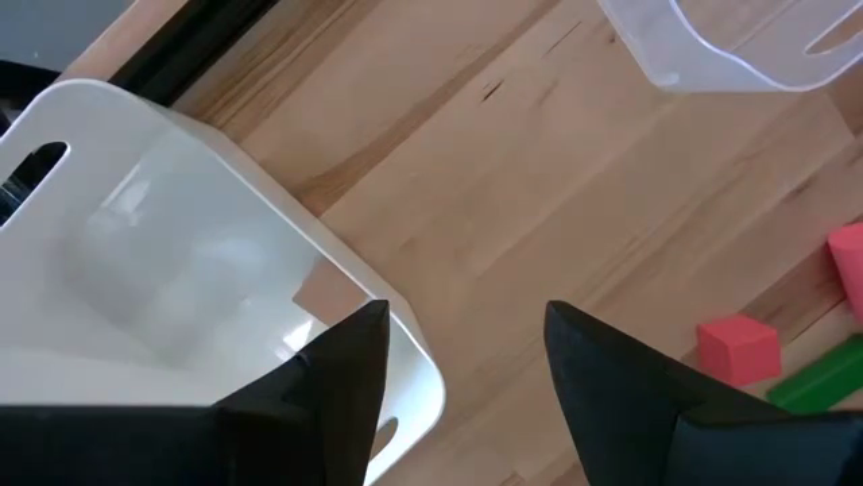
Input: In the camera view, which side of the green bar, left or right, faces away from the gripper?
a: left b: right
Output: b
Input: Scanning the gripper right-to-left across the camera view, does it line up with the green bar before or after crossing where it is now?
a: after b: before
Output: b
